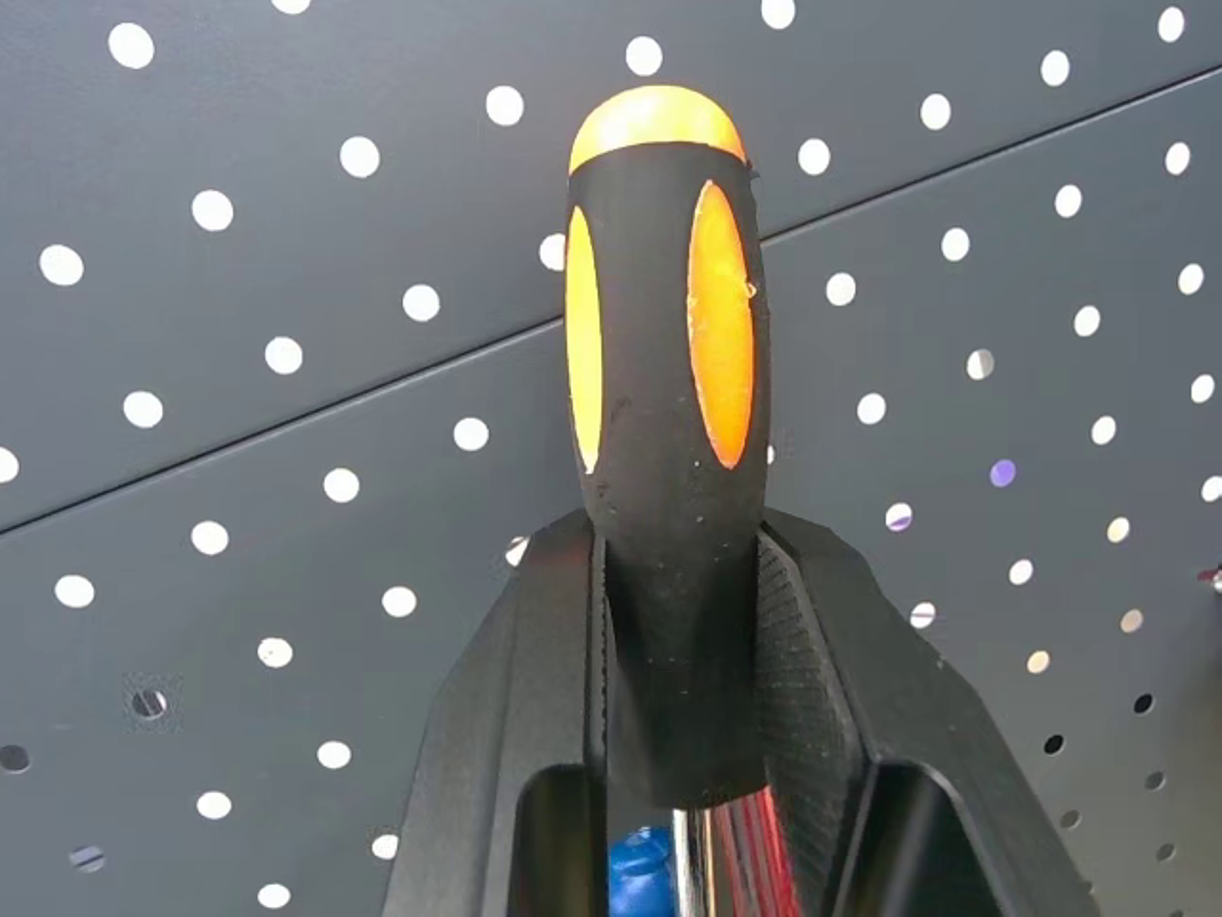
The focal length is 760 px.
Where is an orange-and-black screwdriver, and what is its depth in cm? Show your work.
Position in the image: (659, 383)
Edges: (657, 86), (687, 804)
Apparent span = √((687 - 657)² + (804 - 86)²) = 719 px
True span ≈ 8.2 cm
Depth = focal length · true span / apparent span = 760 · 8.2 / 719 = 8.7 cm
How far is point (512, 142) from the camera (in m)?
0.119
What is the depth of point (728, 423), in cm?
8.1
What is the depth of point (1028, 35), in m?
0.131
